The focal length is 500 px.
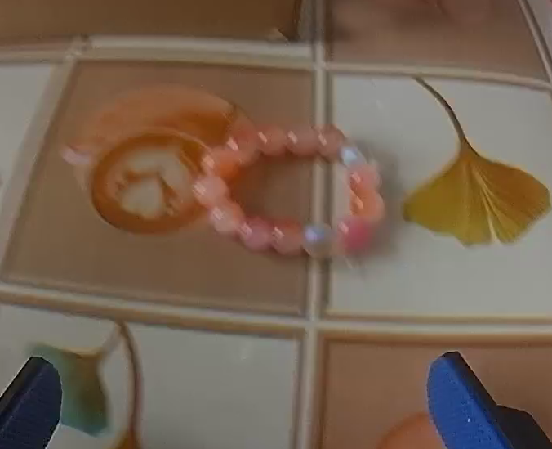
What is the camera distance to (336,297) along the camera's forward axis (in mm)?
137

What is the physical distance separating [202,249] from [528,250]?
9.9 centimetres

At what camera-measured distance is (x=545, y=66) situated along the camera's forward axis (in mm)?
179

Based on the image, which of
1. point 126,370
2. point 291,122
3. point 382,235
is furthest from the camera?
point 291,122

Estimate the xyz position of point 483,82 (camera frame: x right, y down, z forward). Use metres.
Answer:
(0.080, -0.054, 0.174)

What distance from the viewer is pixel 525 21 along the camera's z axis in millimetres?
193

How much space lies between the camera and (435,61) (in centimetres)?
18.0

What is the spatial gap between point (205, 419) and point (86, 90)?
0.401ft

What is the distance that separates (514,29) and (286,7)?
10.3cm

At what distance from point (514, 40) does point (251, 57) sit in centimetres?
11.2

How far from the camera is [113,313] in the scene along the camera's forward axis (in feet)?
0.433

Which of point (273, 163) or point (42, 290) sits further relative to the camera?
point (273, 163)

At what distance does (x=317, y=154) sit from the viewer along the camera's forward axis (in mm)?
159

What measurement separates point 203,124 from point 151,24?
51mm

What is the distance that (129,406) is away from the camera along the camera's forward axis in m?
0.120

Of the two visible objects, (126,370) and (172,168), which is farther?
(172,168)

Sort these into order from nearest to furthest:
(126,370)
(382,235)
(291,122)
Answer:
(126,370)
(382,235)
(291,122)

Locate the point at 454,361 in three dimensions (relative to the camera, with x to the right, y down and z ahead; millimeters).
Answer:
(41, 31, 107)

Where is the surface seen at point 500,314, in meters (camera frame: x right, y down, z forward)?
(0.065, 0.026, 0.133)

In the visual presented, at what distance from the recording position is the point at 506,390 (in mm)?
123

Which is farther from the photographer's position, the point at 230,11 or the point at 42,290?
the point at 230,11

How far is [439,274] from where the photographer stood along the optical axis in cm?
14.0

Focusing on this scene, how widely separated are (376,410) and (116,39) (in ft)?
0.535
